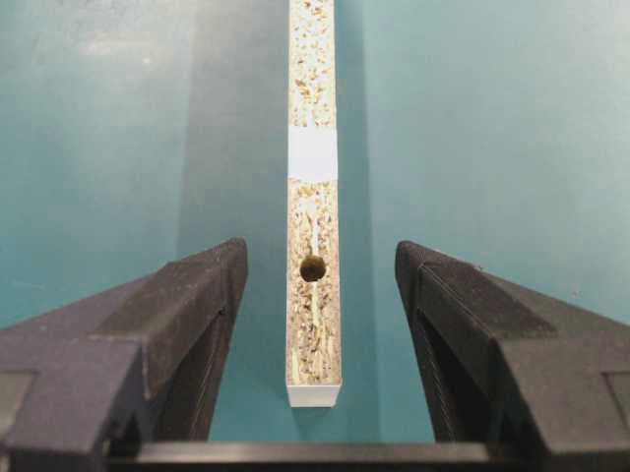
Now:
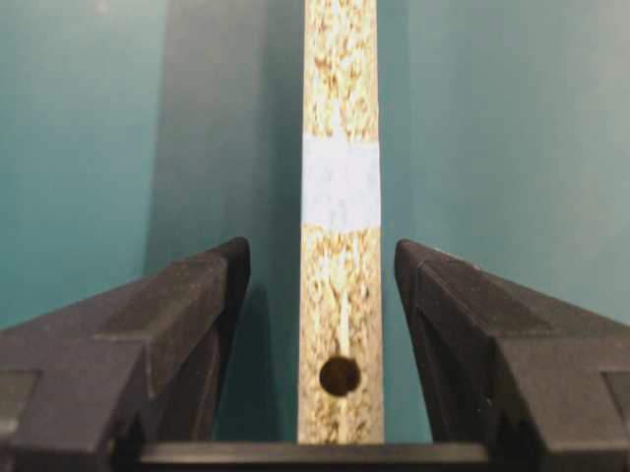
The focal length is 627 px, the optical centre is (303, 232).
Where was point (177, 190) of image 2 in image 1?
[201, 184]
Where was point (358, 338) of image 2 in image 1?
[324, 246]
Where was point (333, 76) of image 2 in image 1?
[307, 90]
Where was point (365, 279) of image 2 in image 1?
[328, 210]
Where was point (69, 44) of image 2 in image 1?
[123, 86]
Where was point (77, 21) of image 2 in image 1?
[129, 71]
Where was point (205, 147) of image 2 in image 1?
[221, 154]
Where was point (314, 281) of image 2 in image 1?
[296, 212]
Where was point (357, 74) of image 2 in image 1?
[324, 89]
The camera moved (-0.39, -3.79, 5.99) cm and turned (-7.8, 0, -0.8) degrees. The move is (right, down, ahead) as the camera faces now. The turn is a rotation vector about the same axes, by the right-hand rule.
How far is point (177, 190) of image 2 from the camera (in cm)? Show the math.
In image 1: (201, 184)
Lens distortion: small
Corrected for the turn = (201, 184) rotated by (7.8, 0, 0.8) degrees = (200, 95)
Shift in y = 95 − 190 = -95 px
Pixels from centre = 95 − 232 = -137 px
Depth = (focal length × move down − pixels from centre × move ahead) ÷ shift = (627 × (-3.79) − (-137) × 5.99) ÷ (-95) = (-2376.33 − (-820.63)) ÷ (-95) = -1555.7 ÷ (-95) = 16.4 cm
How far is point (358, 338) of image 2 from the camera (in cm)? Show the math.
In image 1: (324, 246)
Lens distortion: small
Corrected for the turn = (324, 246) rotated by (7.8, 0, 0.8) degrees = (325, 161)
Shift in y = 161 − 338 = -177 px
Pixels from centre = 161 − 232 = -71 px
Depth = (focal length × move down − pixels from centre × move ahead) ÷ shift = (627 × (-3.79) − (-71) × 5.99) ÷ (-177) = (-2376.33 − (-425.29)) ÷ (-177) = -1951.04 ÷ (-177) = 11.0 cm
